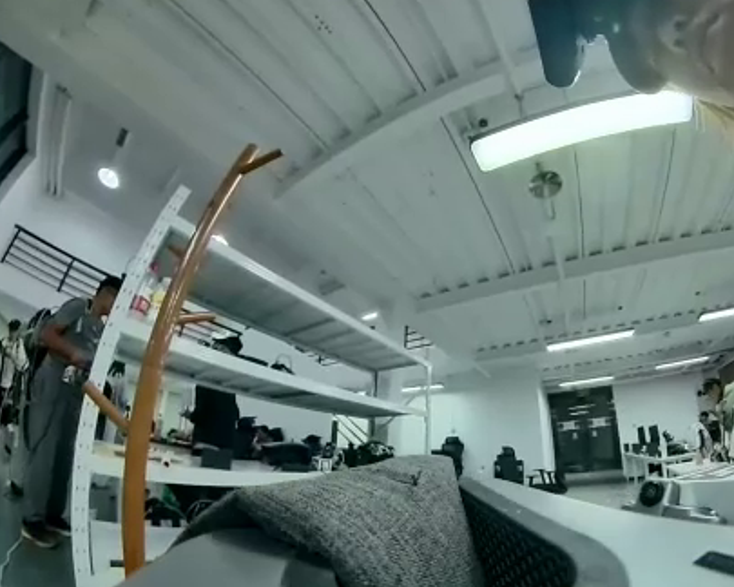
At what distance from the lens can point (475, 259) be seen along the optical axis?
8.510 feet

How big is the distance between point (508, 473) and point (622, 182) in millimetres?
4578

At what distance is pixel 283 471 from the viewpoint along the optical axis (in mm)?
1013

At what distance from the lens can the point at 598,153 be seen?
4.529ft

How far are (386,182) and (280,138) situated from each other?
789 mm

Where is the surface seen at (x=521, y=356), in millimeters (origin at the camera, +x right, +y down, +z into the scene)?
(2579, 1013, 4042)

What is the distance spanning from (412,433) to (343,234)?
4.765 meters

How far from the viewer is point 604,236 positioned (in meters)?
1.929

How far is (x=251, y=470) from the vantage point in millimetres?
966

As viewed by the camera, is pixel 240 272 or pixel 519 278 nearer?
pixel 240 272

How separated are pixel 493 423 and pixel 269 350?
482.7 cm

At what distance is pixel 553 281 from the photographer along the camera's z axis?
235.8cm

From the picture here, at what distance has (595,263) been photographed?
2.116 meters

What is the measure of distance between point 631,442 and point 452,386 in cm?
416.5

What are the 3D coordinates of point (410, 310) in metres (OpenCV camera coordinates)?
(0.505, 0.197, 3.230)

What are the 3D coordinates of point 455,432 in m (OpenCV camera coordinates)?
(1.798, 2.949, 5.104)

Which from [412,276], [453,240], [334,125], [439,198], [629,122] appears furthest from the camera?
[412,276]

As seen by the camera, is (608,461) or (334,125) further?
(608,461)

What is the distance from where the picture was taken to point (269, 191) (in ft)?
6.572

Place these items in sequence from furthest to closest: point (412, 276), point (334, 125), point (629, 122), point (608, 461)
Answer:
point (608, 461), point (412, 276), point (334, 125), point (629, 122)

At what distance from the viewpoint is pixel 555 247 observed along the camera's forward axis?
205.3cm

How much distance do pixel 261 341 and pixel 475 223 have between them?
4.748 meters

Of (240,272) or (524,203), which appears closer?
(240,272)
